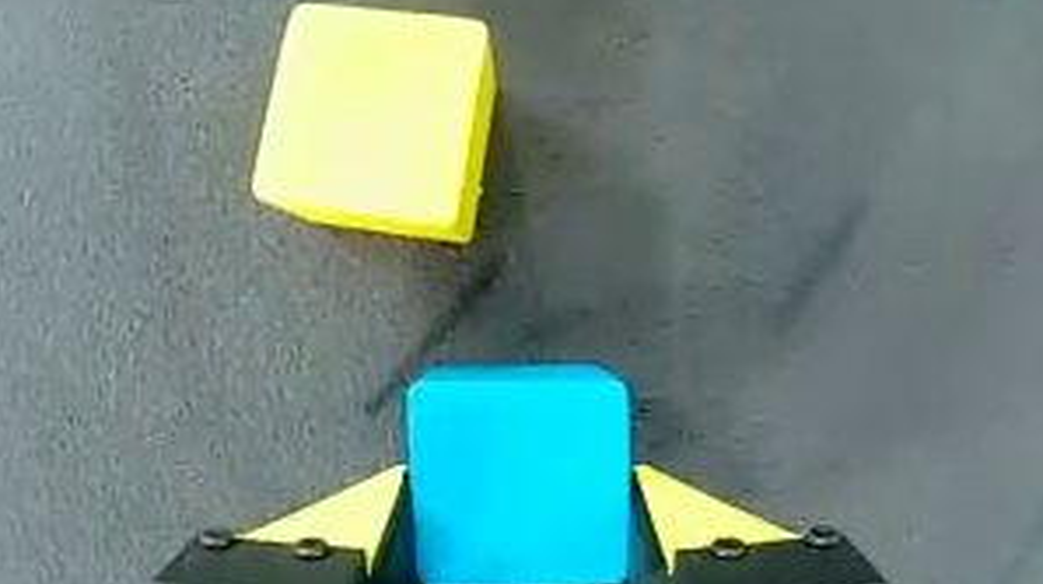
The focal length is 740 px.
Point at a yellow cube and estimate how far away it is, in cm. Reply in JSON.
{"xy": [379, 120], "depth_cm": 9.8}
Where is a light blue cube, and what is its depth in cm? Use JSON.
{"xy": [519, 449], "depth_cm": 9.2}
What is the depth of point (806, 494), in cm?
12.2
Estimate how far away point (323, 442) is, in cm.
12.2
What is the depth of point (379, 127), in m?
0.098
